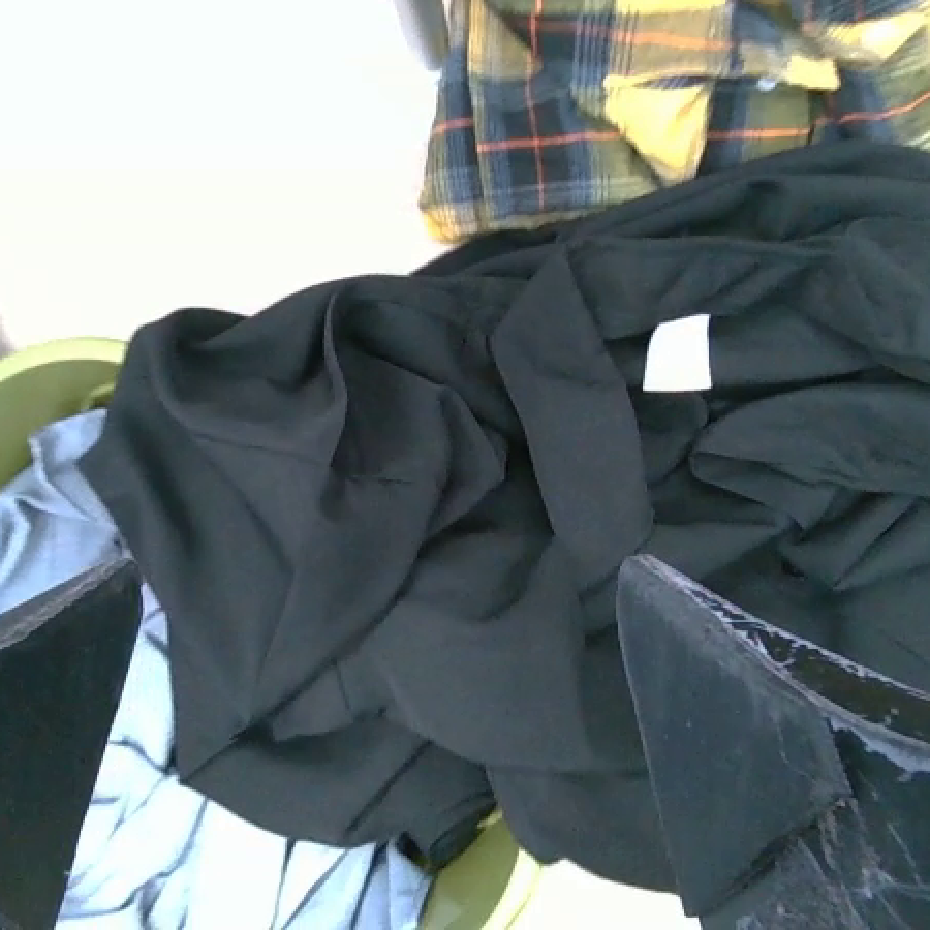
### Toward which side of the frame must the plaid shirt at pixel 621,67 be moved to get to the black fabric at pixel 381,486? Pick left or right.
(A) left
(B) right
A

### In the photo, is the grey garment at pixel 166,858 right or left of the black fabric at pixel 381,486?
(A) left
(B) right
A

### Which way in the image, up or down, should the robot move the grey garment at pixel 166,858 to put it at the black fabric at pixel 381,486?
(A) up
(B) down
A

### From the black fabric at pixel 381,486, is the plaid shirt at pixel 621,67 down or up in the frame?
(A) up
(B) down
A

